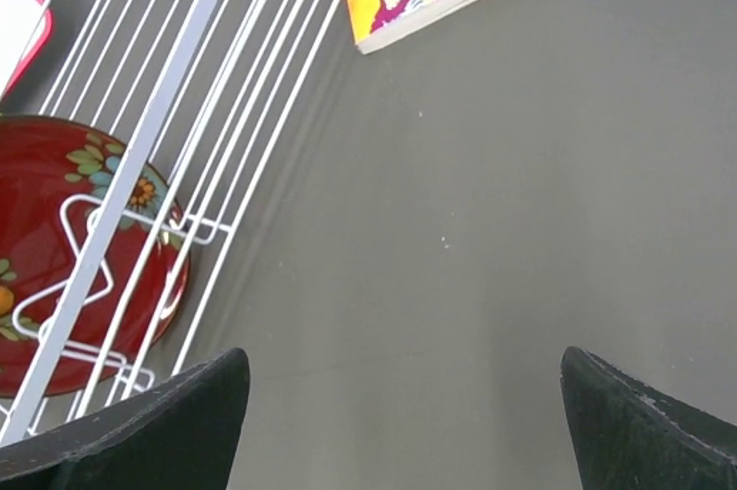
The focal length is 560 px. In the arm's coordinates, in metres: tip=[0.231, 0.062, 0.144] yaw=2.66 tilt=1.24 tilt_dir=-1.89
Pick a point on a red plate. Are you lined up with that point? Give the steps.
Red plate: pixel (23, 163)
Where the gripper would land if it went straight down: (524, 409)
Error right in the image ≈ -0.240 m
Error up in the image ≈ 0.131 m
Image right, in the arm's axes = (cos(yaw), sin(yaw)) = (cos(2.66), sin(2.66)) = (-0.886, 0.463)
Image up, in the arm's axes = (-sin(yaw), cos(yaw)) = (-0.463, -0.886)
Move = error right · image right + error up · image up = -0.240 · (-0.886, 0.463) + 0.131 · (-0.463, -0.886) = (0.152, -0.227) m
Goal = tip + move = (0.231, 0.062) + (0.152, -0.227) = (0.383, -0.165) m
Distance to move = √(0.152² + (-0.227)²) = 0.273 m
Lined up (within 0.02 m)? 0.273 ≥ 0.02, so no
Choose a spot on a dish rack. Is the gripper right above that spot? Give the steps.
Dish rack: pixel (223, 36)
Where the gripper would land if it went straight down: (524, 409)
Error right in the image ≈ -0.213 m
Error up in the image ≈ 0.290 m
Image right, in the arm's axes = (cos(yaw), sin(yaw)) = (cos(2.66), sin(2.66)) = (-0.886, 0.463)
Image up, in the arm's axes = (-sin(yaw), cos(yaw)) = (-0.463, -0.886)
Move = error right · image right + error up · image up = -0.213 · (-0.886, 0.463) + 0.290 · (-0.463, -0.886) = (0.054, -0.356) m
Goal = tip + move = (0.231, 0.062) + (0.054, -0.356) = (0.285, -0.294) m
Distance to move = √(0.054² + (-0.356)²) = 0.360 m
Lined up (within 0.02 m)? 0.360 ≥ 0.02, so no
